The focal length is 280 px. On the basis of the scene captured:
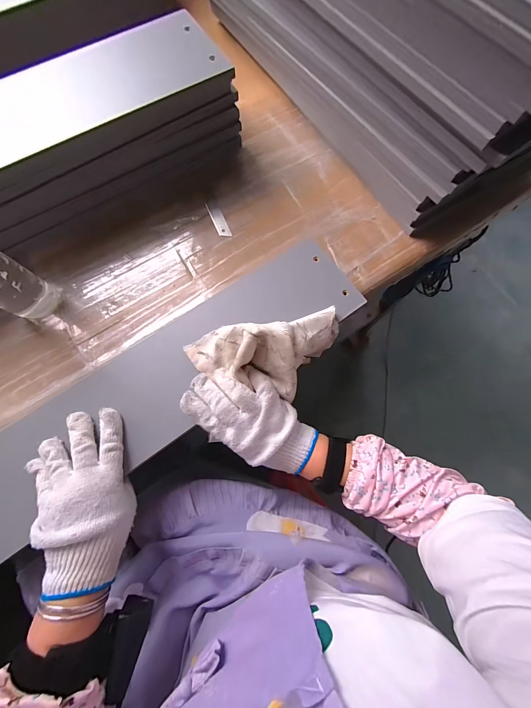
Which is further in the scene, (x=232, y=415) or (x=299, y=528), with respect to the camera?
(x=299, y=528)

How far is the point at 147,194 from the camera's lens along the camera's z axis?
42.4cm

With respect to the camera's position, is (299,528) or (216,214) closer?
(299,528)

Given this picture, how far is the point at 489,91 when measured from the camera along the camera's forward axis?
265 millimetres

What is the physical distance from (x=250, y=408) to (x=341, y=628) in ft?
0.617

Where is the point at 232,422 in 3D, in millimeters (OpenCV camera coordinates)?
(-37, 76, 309)

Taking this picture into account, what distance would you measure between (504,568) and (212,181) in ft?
1.793

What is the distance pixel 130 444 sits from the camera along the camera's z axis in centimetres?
50.7

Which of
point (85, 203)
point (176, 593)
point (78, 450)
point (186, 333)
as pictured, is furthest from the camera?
point (186, 333)

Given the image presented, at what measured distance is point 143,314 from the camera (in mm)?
382

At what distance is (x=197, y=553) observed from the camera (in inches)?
13.45

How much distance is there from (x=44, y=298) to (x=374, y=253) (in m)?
0.464

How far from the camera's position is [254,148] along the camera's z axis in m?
0.459

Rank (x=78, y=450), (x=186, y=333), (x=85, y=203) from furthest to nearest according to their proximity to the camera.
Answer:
1. (x=186, y=333)
2. (x=85, y=203)
3. (x=78, y=450)

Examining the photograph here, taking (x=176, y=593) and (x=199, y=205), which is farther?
(x=199, y=205)

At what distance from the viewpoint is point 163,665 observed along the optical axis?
1.045ft

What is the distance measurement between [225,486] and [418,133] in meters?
0.522

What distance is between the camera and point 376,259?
409 millimetres

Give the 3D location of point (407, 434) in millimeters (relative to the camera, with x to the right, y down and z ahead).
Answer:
(586, 333, 1138)

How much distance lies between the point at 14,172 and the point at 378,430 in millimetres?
1207

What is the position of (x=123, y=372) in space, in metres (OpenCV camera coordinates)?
(-0.254, 0.032, 0.494)

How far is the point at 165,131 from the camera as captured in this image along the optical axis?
39.0 cm

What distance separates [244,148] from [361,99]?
0.609ft
